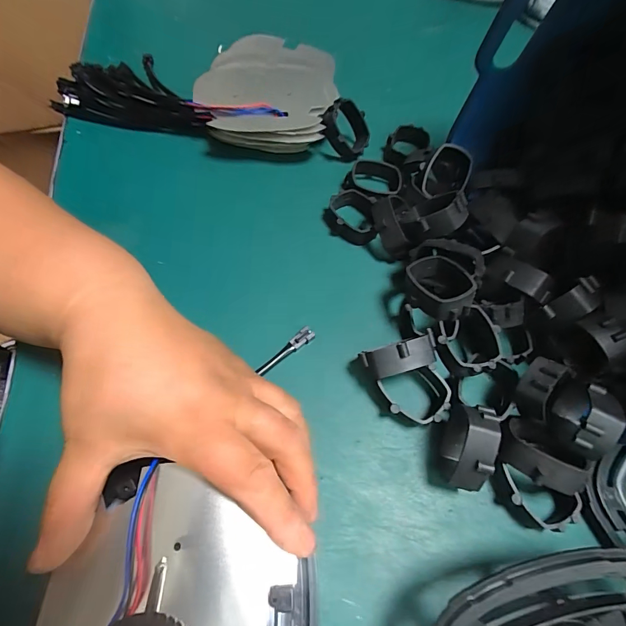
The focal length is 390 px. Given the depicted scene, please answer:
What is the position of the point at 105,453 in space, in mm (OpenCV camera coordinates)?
(-97, 65, 180)

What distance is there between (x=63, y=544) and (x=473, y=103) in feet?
1.333

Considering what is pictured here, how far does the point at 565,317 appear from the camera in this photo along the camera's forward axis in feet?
0.846

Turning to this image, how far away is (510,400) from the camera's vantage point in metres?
0.250

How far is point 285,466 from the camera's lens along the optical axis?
0.199m

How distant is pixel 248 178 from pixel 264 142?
0.137ft

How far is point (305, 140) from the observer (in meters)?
0.353

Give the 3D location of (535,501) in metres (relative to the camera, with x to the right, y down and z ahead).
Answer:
(0.140, 0.119, 0.244)

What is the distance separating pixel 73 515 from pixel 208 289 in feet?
1.053

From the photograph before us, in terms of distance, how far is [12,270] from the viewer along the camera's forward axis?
0.652ft

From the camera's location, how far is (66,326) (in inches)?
7.48

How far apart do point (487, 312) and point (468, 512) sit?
129 millimetres

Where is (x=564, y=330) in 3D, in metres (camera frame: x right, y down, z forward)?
(0.168, 0.011, 0.259)

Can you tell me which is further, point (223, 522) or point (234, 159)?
point (234, 159)

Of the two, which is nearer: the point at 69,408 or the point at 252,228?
the point at 69,408

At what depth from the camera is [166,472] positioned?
19.6 cm

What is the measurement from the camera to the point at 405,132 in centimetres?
38.7

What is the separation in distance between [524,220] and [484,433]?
153 millimetres

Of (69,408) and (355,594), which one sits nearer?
(69,408)

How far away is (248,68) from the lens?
41.7 centimetres

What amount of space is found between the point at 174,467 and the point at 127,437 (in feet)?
0.101

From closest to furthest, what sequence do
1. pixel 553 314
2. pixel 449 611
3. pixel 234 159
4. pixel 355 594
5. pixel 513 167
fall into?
pixel 449 611 < pixel 355 594 < pixel 553 314 < pixel 513 167 < pixel 234 159

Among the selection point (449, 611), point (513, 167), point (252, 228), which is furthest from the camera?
point (252, 228)
